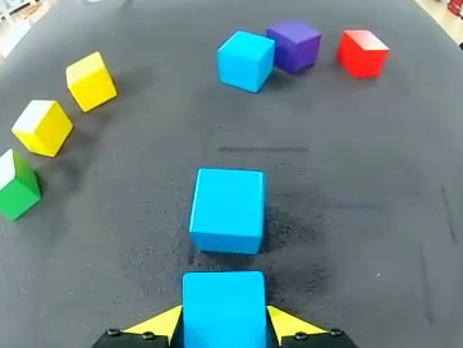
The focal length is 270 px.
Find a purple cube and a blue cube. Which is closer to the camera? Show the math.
Purple cube: at (296, 39), depth: about 16.1 cm
Blue cube: at (224, 303), depth: about 9.5 cm
Compare the depths: 9.5 < 16.1
Closer to the camera: blue cube
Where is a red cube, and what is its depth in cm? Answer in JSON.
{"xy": [363, 54], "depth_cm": 16.4}
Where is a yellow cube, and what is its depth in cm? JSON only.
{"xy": [91, 86], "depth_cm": 16.2}
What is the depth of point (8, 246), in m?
0.136
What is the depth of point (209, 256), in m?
0.133
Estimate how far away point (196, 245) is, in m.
0.135
